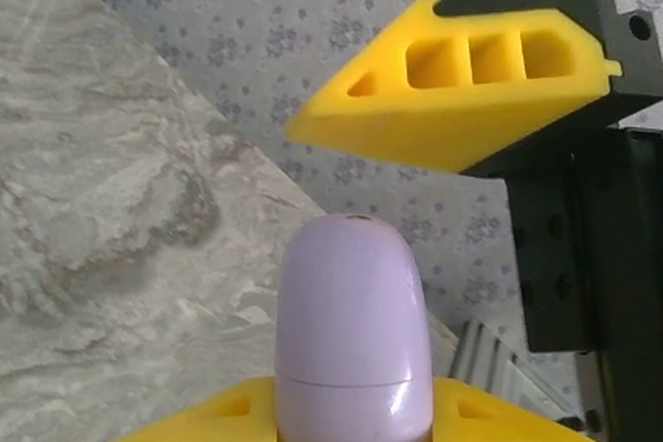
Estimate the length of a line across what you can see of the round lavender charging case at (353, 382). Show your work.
Real size ≈ 2.0 cm
Opposite edges: (275, 382), (432, 382)
Size in the image = 432 - 275 = 157 px
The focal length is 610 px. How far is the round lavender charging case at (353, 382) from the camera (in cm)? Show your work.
Depth = focal length * real size / size in the image = 610 * 2.0 / 157 = 7.8 cm
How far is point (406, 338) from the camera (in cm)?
7.6
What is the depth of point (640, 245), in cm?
13.3
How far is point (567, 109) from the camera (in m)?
0.127
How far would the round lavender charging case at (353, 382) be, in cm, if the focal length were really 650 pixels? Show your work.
Depth = focal length * real size / size in the image = 650 * 2.0 / 157 = 8.3 cm
